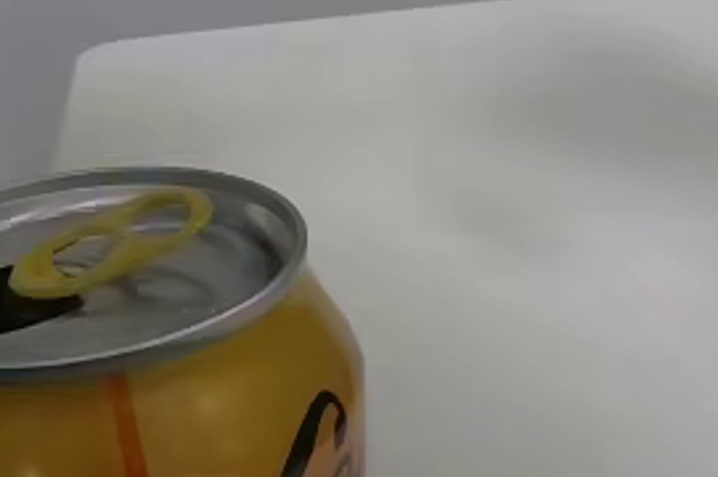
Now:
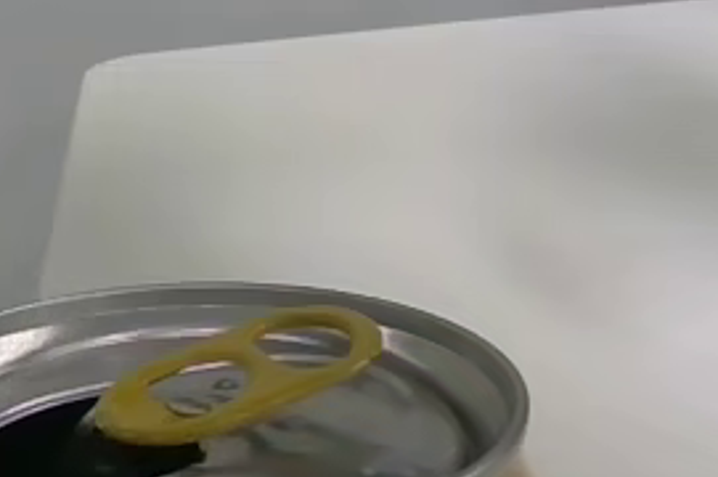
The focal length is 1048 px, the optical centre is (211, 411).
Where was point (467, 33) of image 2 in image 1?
[440, 16]
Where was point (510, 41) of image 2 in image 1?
[480, 23]
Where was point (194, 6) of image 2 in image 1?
[185, 2]
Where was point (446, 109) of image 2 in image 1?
[416, 83]
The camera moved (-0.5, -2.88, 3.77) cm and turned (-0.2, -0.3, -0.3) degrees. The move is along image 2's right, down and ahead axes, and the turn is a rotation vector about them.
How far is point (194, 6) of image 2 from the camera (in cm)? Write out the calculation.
Same point in image 1: (185, 2)
Lens distortion: small
Without the rotation = (185, 2) rotated by (0.2, 0.3, 0.3) degrees = (193, -2)
Shift in y = -2 - 6 = -8 px, too small to triangulate
Depth ≈ 154.5 cm
